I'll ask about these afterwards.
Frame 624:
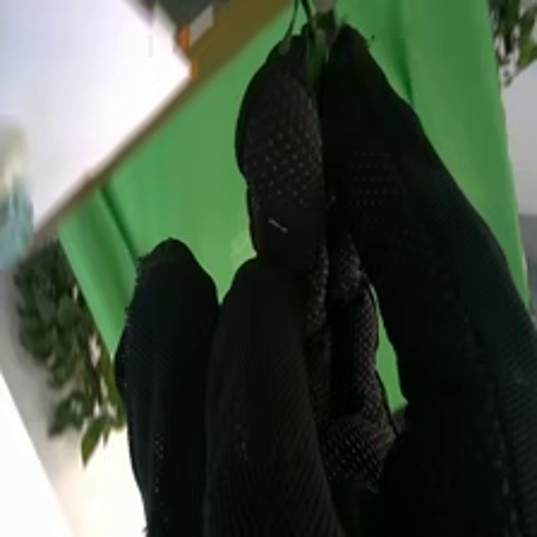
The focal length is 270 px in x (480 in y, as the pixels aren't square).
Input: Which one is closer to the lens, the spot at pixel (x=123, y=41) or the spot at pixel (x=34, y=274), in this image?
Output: spot at pixel (x=123, y=41)
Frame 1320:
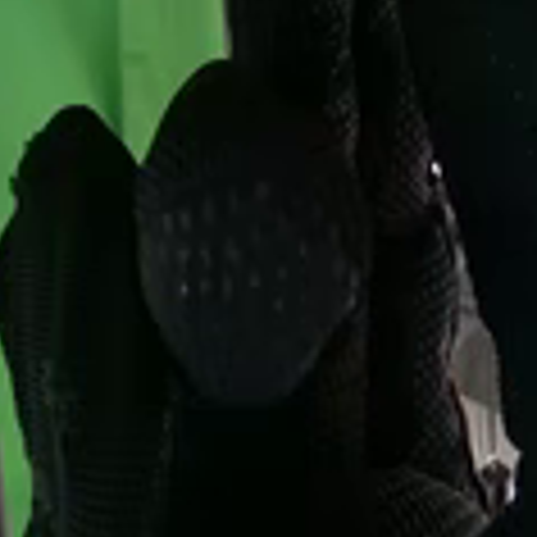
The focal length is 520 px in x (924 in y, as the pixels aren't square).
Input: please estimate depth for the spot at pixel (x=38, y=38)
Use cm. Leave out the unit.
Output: 110
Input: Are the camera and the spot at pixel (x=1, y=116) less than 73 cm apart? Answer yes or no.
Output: No.
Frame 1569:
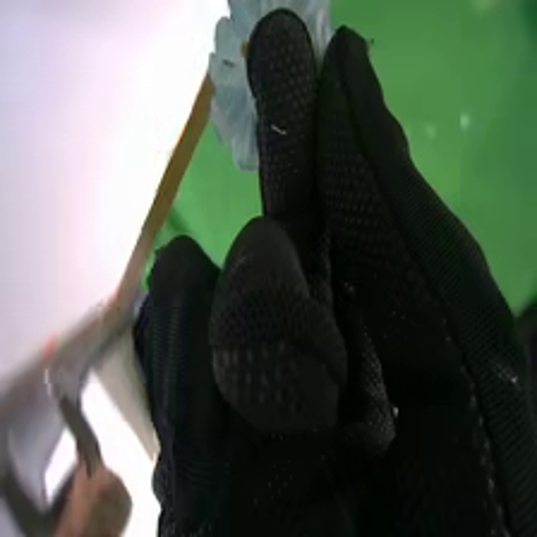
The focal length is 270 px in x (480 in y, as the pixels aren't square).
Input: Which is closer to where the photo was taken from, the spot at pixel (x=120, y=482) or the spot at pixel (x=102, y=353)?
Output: spot at pixel (x=120, y=482)
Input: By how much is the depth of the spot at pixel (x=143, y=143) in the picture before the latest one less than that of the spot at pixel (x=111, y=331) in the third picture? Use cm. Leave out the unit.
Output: 131
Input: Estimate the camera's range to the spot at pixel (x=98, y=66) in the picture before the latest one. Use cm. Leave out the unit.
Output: 122
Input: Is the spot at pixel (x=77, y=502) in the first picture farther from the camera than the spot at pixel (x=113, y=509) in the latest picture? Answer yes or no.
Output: Yes.
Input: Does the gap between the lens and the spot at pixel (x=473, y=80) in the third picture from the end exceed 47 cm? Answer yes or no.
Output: Yes.
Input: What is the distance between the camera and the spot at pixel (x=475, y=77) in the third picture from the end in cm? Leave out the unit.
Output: 112
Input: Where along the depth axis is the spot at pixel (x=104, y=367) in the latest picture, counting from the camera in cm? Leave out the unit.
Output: 257
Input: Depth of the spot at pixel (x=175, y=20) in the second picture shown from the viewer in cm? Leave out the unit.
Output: 133
